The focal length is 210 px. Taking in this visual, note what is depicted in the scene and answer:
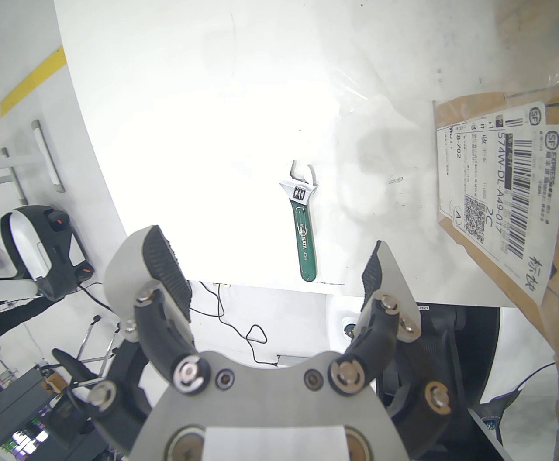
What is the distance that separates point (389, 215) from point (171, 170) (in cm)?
28.9

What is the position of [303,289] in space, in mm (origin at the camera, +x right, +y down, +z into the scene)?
(45, 82, 295)

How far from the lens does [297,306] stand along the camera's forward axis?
1.091 m

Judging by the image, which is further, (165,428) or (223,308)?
(223,308)

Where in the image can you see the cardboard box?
[467, 107]

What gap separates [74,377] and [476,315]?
95.89 inches

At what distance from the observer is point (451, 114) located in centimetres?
15.7

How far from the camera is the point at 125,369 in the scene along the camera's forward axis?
0.231 ft

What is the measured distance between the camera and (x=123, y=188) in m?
0.335

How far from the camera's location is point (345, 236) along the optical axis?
0.814ft

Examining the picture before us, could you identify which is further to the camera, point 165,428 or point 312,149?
point 312,149

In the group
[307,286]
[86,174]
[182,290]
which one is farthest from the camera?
[86,174]

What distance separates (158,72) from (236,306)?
3.847ft

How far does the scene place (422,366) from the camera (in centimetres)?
7.1

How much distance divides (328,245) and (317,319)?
3.117 ft

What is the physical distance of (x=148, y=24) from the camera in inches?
8.88

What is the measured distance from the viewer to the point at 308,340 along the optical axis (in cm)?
115.7

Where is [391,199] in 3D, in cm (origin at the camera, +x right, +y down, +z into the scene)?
(12.6, -3.4, 21.6)
